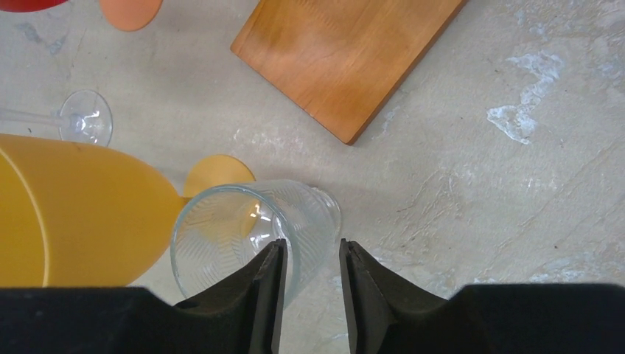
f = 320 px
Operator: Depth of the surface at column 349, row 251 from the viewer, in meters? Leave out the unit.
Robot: 0.118
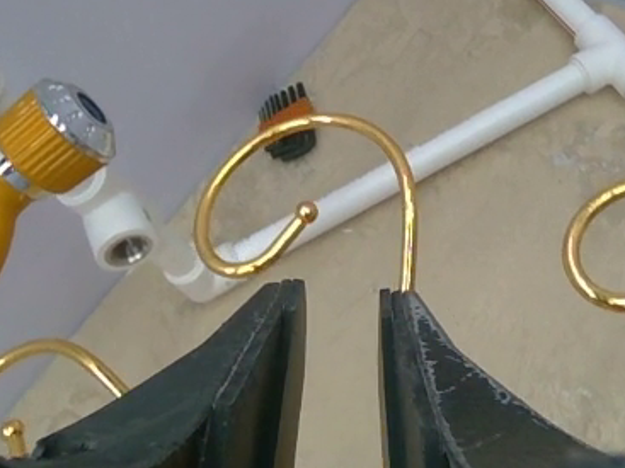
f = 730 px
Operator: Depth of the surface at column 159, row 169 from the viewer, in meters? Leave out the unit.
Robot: 0.602
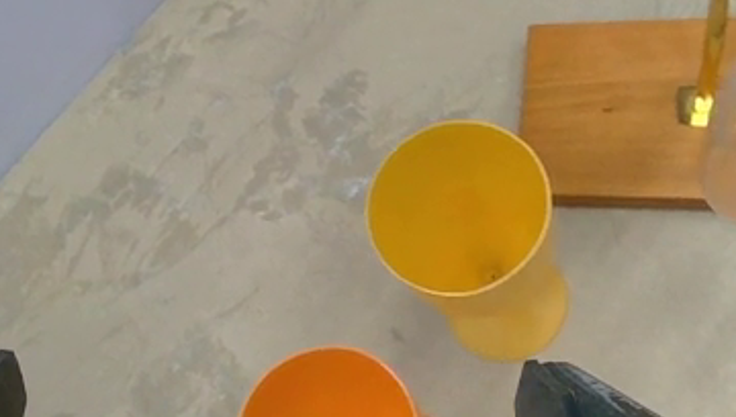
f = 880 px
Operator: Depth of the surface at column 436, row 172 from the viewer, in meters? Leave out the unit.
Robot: 0.427
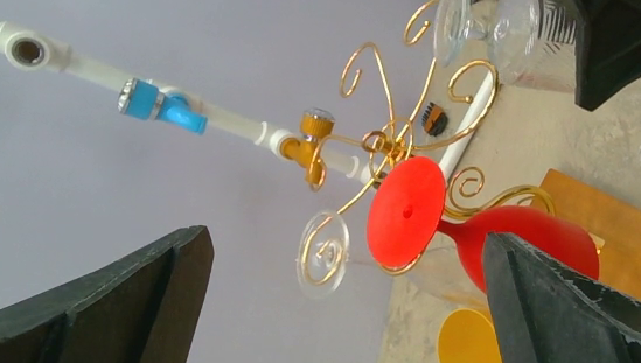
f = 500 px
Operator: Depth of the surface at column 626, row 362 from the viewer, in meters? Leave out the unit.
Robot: 0.064
